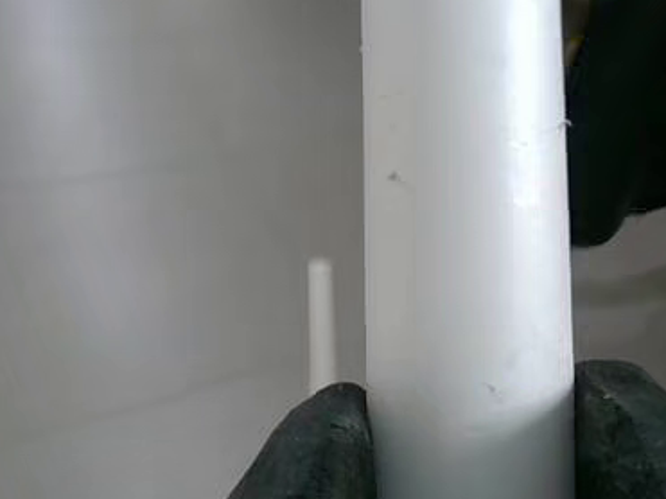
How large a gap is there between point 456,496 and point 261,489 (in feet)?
0.078

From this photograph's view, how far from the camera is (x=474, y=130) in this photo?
0.084m

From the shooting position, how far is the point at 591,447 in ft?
0.252

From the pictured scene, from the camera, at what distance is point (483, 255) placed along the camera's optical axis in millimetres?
84

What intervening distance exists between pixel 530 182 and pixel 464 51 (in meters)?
0.017

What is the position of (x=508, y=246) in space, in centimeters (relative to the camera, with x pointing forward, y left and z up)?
(8.3, -2.1, 0.0)

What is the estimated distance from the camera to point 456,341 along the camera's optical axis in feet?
0.277

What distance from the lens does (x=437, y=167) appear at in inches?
3.41

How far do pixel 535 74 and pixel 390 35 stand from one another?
18 mm

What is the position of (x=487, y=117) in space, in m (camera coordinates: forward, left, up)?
(0.084, -0.018, 0.015)

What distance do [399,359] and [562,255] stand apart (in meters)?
0.024

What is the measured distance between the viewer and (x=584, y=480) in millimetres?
79

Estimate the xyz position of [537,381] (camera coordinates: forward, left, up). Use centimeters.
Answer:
(8.2, -2.4, -1.5)

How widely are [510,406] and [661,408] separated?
17 millimetres

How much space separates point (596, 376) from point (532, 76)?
36 mm

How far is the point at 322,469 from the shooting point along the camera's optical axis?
2.82 inches

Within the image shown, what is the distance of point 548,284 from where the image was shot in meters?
0.084

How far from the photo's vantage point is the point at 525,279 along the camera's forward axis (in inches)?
3.28
